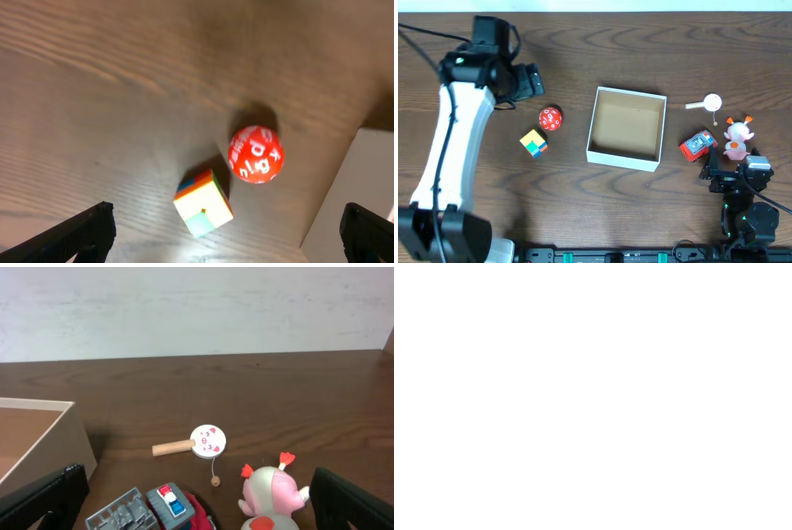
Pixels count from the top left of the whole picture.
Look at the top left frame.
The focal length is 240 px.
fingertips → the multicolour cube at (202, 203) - 16.8 centimeters.
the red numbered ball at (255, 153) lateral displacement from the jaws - Right 3.3 centimeters.
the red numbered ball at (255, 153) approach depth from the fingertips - 13.9 centimeters.
